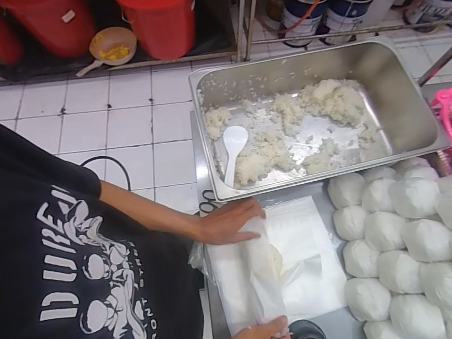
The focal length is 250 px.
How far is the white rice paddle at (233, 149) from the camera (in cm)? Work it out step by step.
Opposite edges: (242, 126), (224, 183)
True span ≈ 15.7 cm
Apparent span = √((242 - 224)² + (183 - 126)²) = 60 px
Distance from the camera = focal length × true span / apparent span = 250 × 15.7 / 60 = 65.4 cm
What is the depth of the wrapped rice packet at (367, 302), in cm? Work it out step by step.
Opposite edges: (345, 298), (391, 298)
True span ≈ 9.7 cm
Apparent span = 391 - 345 = 46 px
Distance from the camera = focal length × true span / apparent span = 250 × 9.7 / 46 = 52.7 cm
